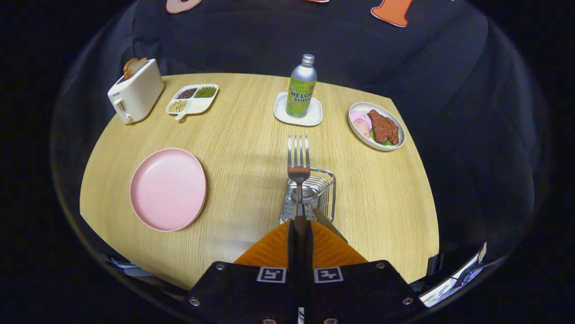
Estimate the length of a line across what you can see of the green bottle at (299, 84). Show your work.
Physical size ≈ 6.0 cm
Edges: (289, 82), (314, 89)
Size in the image = √((314 − 289)² + (89 − 82)²) = 26 px
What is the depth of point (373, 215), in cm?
33.0
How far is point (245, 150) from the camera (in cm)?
38.5
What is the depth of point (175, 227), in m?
0.23
